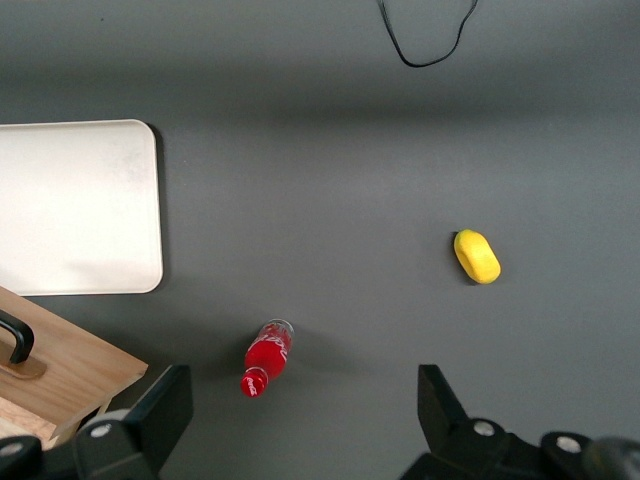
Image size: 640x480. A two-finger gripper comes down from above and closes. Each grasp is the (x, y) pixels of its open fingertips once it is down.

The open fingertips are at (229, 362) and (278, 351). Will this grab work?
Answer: No

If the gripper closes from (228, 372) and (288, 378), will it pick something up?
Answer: Yes

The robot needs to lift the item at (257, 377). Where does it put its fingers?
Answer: [[238, 365], [277, 383]]

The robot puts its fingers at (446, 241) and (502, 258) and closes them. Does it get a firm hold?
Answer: Yes

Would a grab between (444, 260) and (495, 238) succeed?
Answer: Yes

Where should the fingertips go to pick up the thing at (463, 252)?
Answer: [[454, 270], [492, 244]]

